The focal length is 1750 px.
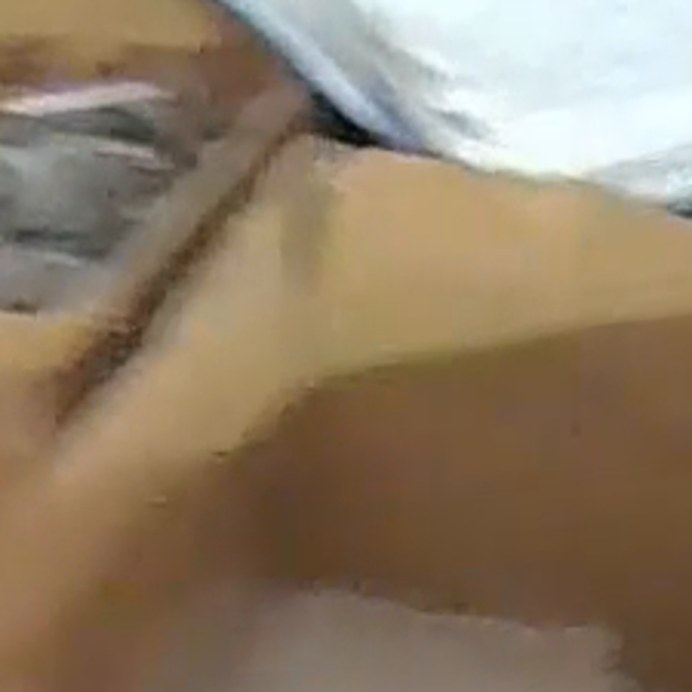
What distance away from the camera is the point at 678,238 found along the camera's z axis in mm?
674

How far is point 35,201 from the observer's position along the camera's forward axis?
2.324ft

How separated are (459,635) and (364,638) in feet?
0.143

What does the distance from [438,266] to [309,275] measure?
0.181ft

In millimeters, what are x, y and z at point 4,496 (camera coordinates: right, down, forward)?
(-94, 42, 491)

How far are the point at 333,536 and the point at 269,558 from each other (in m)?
0.033

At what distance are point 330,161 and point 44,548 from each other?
22.8cm

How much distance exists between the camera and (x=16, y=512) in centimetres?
48.9

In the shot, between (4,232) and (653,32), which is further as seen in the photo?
(653,32)

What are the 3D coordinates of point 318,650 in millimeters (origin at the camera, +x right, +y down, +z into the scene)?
(-12, 137, 785)

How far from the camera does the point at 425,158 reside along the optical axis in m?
0.681

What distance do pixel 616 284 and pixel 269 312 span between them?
0.140m

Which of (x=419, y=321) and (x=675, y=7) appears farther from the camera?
(x=675, y=7)

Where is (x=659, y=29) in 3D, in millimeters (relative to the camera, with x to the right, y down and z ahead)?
(140, -141, 782)

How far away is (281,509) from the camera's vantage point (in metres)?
0.776

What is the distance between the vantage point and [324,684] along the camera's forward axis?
76.1 centimetres

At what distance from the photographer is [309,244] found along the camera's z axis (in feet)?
2.225

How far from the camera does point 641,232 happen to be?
0.684m

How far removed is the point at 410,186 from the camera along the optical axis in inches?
26.87

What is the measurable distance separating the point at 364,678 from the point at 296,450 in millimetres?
105
